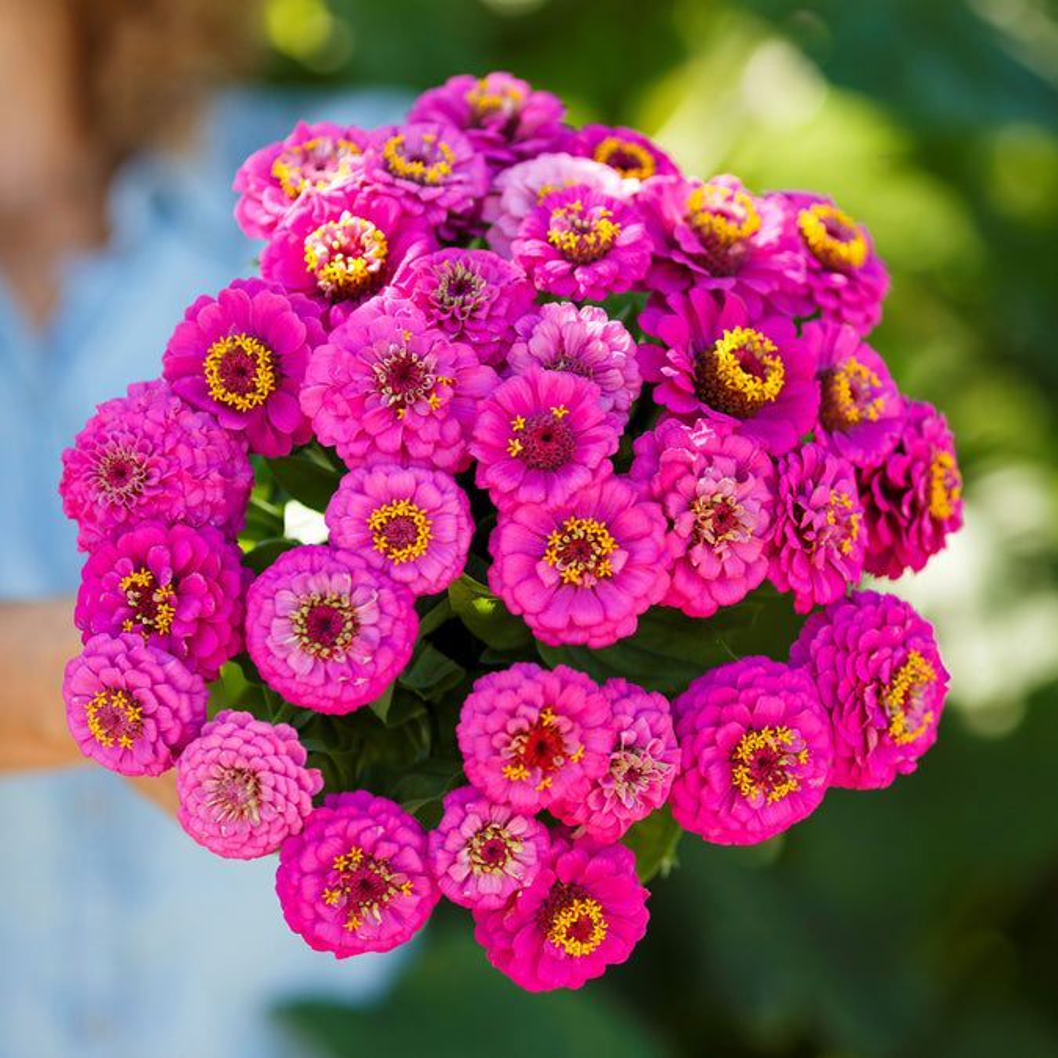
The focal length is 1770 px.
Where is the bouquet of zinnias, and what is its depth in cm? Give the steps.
Position in the image: (511, 532)
Edges: (116, 770), (887, 281)
Span in the image = √((887 − 116)² + (770 − 281)²) = 913 px
Physical span ≈ 26.1 cm
Depth = focal length × physical span ÷ span in the image = 1770 × 26.1 ÷ 913 = 50.6 cm
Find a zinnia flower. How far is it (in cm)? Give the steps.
Position in the image: (875, 684)
Edges: (858, 591), (891, 781)
Span in the image = √((891 − 858)² + (781 − 591)²) = 193 px
Physical span ≈ 5.7 cm
Depth = focal length × physical span ÷ span in the image = 1770 × 5.7 ÷ 193 = 52.3 cm
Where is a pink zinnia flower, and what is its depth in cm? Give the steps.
Position in the image: (709, 510)
Edges: (692, 427), (728, 605)
Span in the image = √((728 − 692)² + (605 − 427)²) = 182 px
Physical span ≈ 5.1 cm
Depth = focal length × physical span ÷ span in the image = 1770 × 5.1 ÷ 182 = 49.6 cm
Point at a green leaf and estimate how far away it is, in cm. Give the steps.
Position in the image: (654, 844)
Edges: (644, 883), (662, 806)
Span in the image = √((662 − 644)² + (883 − 806)²) = 79 px
Physical span ≈ 2.5 cm
Depth = focal length × physical span ÷ span in the image = 1770 × 2.5 ÷ 79 = 56.0 cm
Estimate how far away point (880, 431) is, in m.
0.542
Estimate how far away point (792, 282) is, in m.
0.550
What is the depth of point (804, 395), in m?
0.517
